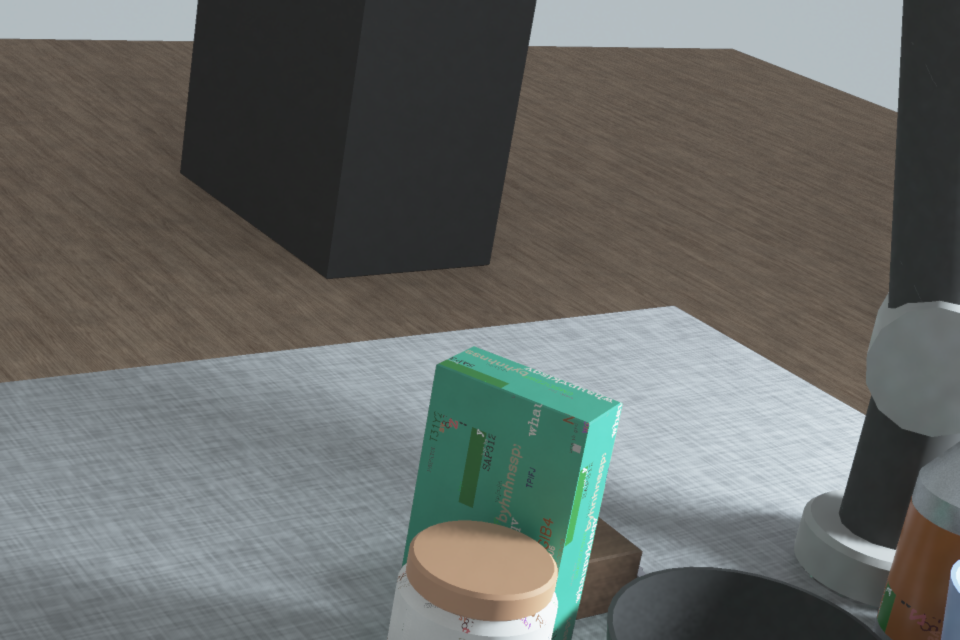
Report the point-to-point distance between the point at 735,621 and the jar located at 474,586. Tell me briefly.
Looks like 0.218 m.

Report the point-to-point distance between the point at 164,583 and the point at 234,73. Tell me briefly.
Looks like 3.068 m.

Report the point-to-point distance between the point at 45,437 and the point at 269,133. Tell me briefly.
Looks like 2.757 m.

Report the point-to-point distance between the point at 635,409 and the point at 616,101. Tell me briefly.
Looks like 4.563 m.

